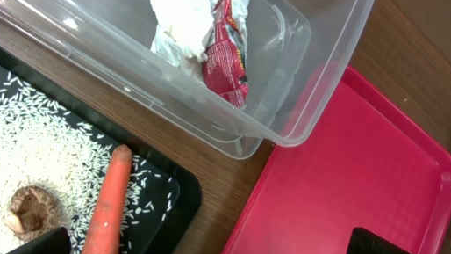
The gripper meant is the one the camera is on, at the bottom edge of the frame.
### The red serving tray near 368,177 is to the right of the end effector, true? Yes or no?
yes

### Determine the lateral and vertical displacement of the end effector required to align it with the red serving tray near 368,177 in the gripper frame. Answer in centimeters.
right by 20 cm, down by 13 cm

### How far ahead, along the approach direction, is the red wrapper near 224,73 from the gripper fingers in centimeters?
approx. 18 cm

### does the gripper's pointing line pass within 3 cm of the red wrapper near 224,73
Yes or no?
yes

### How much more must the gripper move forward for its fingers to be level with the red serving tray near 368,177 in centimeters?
approx. 24 cm

